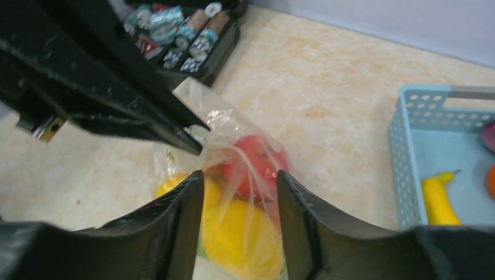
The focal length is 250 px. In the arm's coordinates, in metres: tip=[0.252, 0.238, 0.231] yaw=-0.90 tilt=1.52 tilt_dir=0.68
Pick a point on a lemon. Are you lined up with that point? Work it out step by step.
Lemon: at (241, 235)
Where the gripper would land, going straight down: (255, 230)
Error right in the picture ≈ -0.012 m
Error up in the picture ≈ -0.004 m
Picture right, in the arm's axes = (cos(yaw), sin(yaw)) = (cos(-0.90), sin(-0.90)) = (0.622, -0.783)
Picture up, in the arm's axes = (-sin(yaw), cos(yaw)) = (0.783, 0.622)
Move = error right · picture right + error up · picture up = -0.012 · (0.622, -0.783) + (-0.004) · (0.783, 0.622) = (-0.011, 0.007) m
Goal = tip + move = (0.252, 0.238) + (-0.011, 0.007) = (0.241, 0.245) m
Distance to move = √((-0.011)² + 0.007²) = 0.013 m
Lined up (within 0.02 m)? 0.013 < 0.02, so yes
